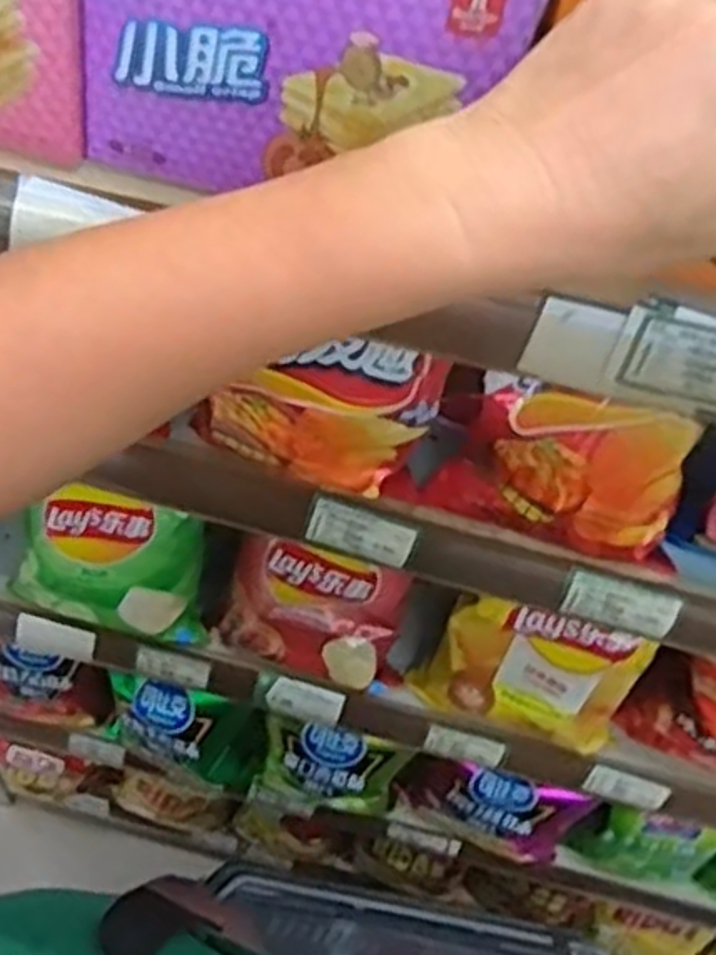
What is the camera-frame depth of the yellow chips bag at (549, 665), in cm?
75.8
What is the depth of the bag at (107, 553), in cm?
78.5
